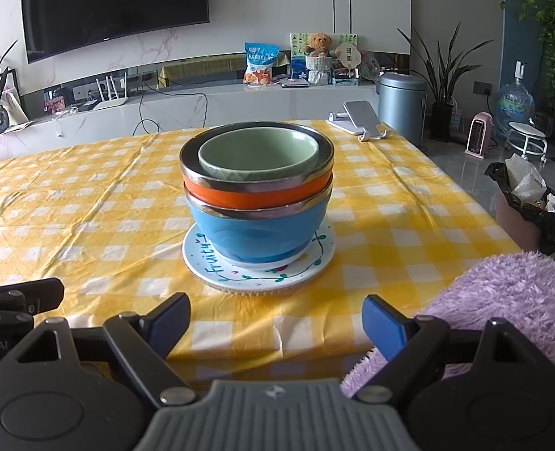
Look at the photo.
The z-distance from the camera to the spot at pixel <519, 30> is 60.6 inches.
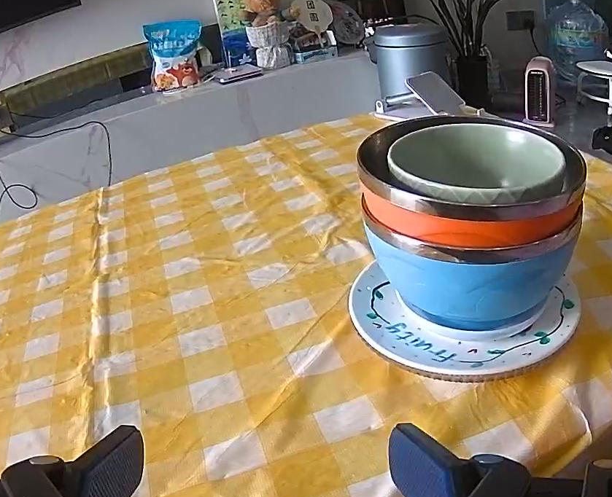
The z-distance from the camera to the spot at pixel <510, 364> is 10.3 inches.
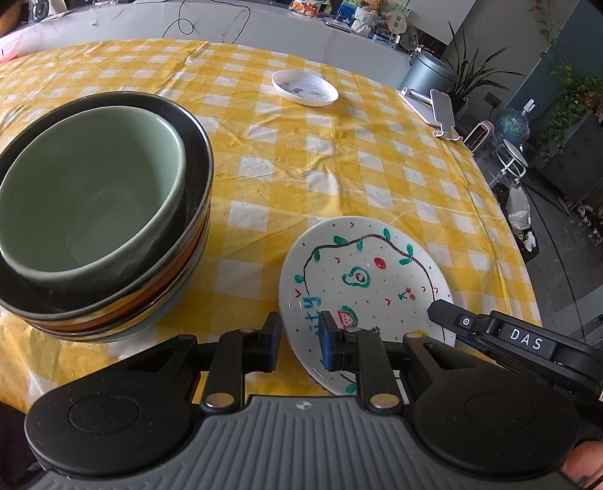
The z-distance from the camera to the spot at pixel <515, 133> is 57.9 inches.
